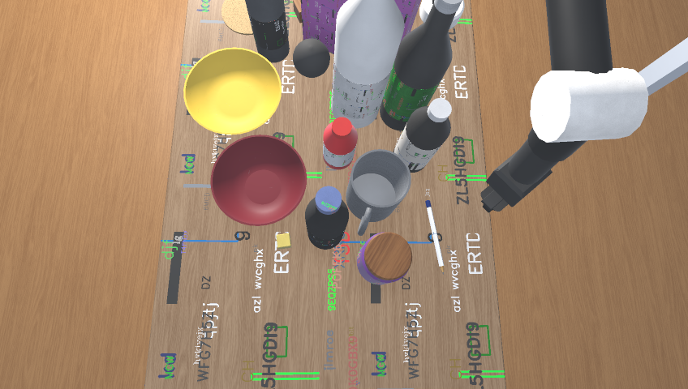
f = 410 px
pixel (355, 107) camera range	0.66 meters
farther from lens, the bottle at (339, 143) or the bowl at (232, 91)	the bowl
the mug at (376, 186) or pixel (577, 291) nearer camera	the mug at (376, 186)
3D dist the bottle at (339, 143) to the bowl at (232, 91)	0.25 meters
